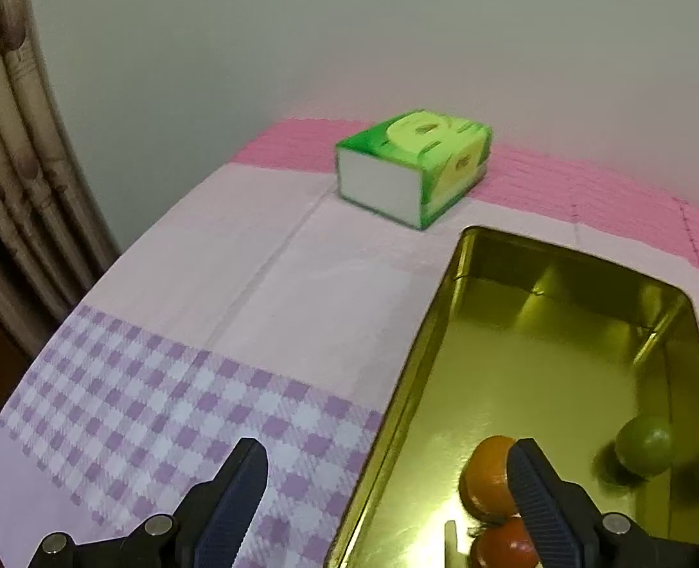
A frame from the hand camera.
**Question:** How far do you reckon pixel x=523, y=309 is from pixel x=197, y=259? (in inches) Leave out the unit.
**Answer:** 10.7

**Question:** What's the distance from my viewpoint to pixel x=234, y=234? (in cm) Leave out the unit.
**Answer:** 35.9

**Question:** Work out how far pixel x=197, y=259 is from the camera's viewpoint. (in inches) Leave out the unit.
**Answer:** 13.3

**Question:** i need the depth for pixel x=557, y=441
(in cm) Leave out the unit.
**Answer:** 19.0

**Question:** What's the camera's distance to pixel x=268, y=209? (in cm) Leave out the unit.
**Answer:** 38.3

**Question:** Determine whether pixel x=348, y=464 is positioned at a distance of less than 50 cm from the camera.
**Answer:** yes

